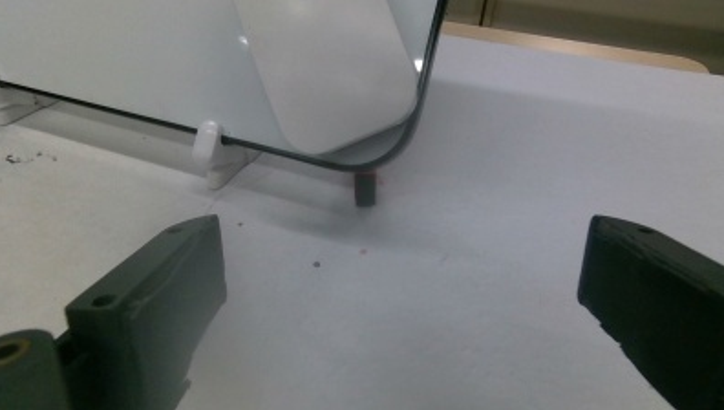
The estimated depth of the small dark peg at (366,187) from the camera is 20.3 centimeters.
Of the point at (42,70) and the eraser at (326,68), the camera is closer to the eraser at (326,68).
Looking through the camera, the point at (606,130) is about 26.2 centimeters away.
